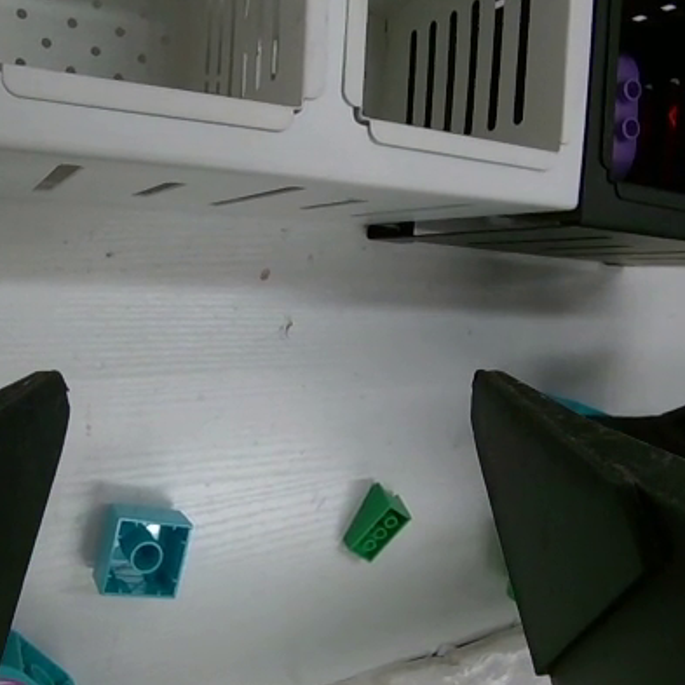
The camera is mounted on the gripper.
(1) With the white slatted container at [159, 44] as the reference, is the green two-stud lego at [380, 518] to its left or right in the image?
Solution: right
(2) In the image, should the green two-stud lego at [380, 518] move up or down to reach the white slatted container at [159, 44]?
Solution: up
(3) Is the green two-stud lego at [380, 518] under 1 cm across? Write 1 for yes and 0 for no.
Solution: 0
